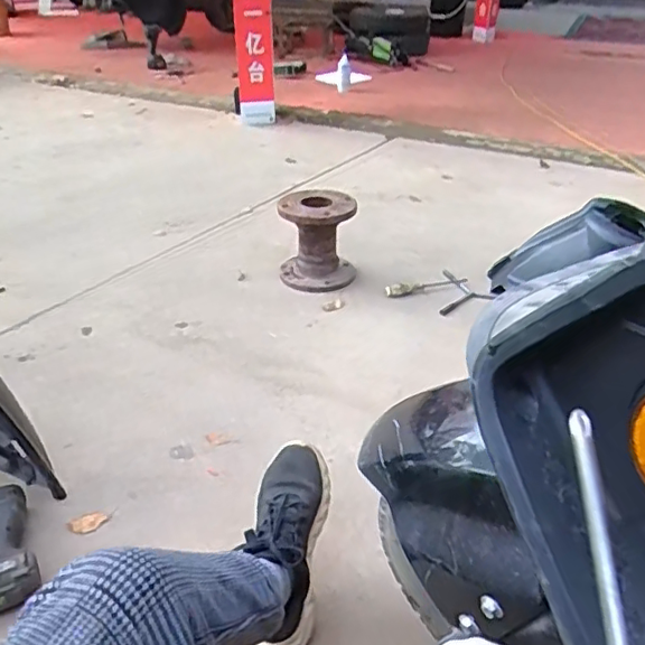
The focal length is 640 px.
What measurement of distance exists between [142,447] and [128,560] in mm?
708

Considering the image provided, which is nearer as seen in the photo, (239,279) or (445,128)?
(239,279)

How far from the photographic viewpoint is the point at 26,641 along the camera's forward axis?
1.195 feet

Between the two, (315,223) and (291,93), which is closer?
(315,223)

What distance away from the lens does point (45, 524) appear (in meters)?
0.979

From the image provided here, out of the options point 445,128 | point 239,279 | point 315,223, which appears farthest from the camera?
point 445,128

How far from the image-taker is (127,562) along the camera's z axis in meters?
0.399

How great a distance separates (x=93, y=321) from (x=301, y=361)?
0.511 meters

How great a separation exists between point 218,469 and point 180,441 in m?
0.101

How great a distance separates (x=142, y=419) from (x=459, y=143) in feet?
5.504

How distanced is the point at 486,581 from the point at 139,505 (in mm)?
660

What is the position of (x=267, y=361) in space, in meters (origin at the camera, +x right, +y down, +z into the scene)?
(-0.110, 0.077, 1.266)

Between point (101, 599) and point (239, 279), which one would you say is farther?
point (239, 279)

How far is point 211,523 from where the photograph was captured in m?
0.909

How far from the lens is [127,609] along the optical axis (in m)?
0.379

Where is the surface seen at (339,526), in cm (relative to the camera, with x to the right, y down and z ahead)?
(2.6, 30.2, 94.3)

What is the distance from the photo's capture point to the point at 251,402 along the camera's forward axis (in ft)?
3.841

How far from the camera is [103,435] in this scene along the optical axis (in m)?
1.132

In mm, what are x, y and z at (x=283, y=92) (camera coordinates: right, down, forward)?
(-163, -968, 2682)

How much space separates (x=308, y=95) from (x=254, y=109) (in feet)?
1.361

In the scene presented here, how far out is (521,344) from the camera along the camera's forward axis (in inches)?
10.26

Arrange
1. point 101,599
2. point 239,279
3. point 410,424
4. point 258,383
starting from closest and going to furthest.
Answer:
point 101,599
point 410,424
point 258,383
point 239,279

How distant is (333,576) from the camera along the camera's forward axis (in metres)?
0.888
